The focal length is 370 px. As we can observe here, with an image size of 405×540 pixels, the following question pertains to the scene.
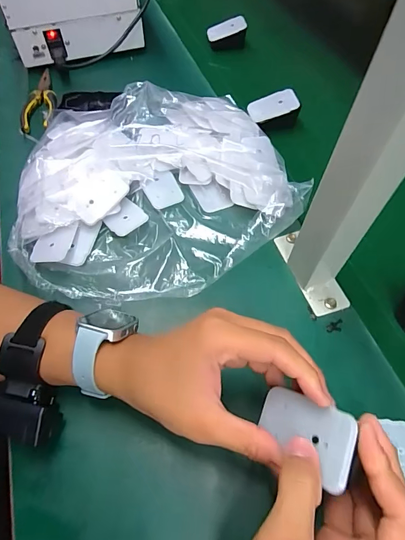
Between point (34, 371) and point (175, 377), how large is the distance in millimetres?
127

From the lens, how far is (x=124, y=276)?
394 millimetres

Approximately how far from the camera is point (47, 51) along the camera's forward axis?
0.552m

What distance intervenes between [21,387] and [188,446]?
14.8cm

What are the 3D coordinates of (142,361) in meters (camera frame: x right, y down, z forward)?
(-0.046, 0.063, 0.277)

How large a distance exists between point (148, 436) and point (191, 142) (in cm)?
31.6

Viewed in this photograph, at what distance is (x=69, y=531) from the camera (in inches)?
11.83

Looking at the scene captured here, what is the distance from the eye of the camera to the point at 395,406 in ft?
1.149

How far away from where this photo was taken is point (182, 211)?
44.6 cm

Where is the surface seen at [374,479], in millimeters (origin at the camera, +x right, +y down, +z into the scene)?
(91, 109, 221)

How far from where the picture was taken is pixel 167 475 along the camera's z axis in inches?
12.57

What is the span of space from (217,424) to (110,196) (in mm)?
279

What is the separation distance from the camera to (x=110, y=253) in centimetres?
41.6

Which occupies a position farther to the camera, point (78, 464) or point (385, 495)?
point (78, 464)

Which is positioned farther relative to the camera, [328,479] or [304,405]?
[304,405]

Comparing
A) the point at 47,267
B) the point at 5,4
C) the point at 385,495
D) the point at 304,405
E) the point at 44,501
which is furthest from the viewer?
the point at 5,4

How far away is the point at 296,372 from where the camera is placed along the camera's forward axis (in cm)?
24.5

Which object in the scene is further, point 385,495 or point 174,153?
point 174,153

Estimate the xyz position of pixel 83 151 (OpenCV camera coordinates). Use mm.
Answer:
(-153, -154, 437)

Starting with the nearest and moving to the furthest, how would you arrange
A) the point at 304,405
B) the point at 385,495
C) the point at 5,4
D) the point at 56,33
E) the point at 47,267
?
1. the point at 385,495
2. the point at 304,405
3. the point at 47,267
4. the point at 5,4
5. the point at 56,33

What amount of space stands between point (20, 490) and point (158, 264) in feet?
0.747

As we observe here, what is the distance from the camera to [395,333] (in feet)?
1.275

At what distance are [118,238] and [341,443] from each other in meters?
0.293
